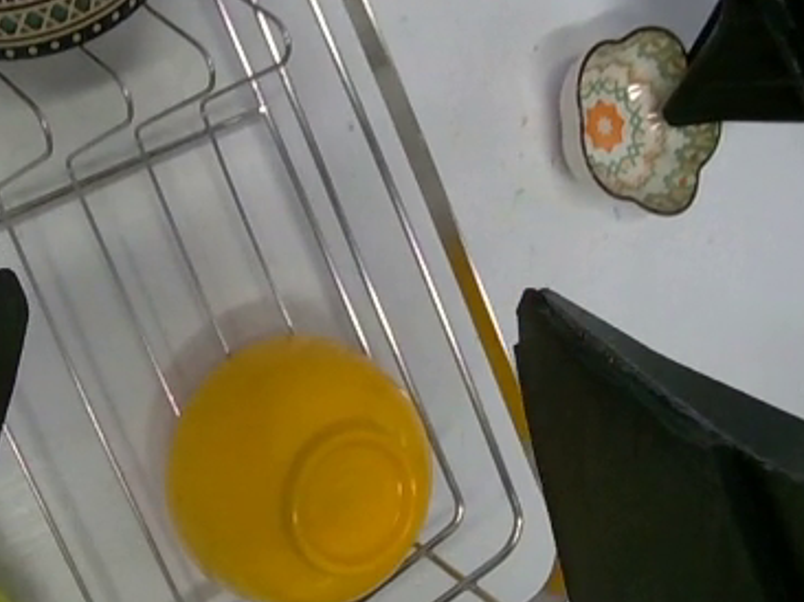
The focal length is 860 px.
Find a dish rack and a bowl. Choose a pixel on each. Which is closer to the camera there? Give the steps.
Dish rack: at (190, 190), depth ≈ 38.0 cm
Bowl: at (297, 458), depth ≈ 30.7 cm
Compare the depths: 30.7 < 38.0
Answer: bowl
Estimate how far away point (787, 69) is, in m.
0.397
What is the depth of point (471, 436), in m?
0.432
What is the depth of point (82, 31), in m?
0.277
